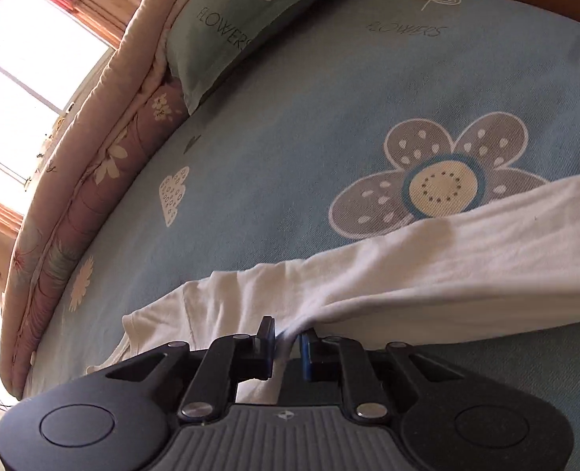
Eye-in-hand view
Estimate the distance between the camera and the point at [293, 186]. No need to be exact. Spell it out.

twenty-six centimetres

Estimate the distance between the camera and the point at [474, 350]. No need to be exact. Spell it out.

eleven centimetres

Estimate the distance between the camera and the point at [449, 349]. No need to be exact. Spell it out.

eleven centimetres

Estimate the distance between the camera and the point at [422, 83]. No need to be exact. Spell it out.

twenty-two centimetres

Estimate the distance between the camera and the point at [276, 192]. No need to be exact. Spell it out.

twenty-seven centimetres

